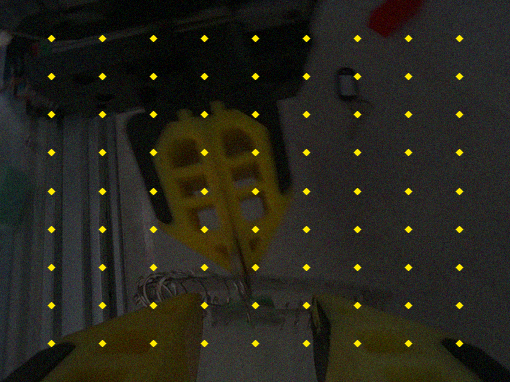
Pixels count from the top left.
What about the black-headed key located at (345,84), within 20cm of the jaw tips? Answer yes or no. No
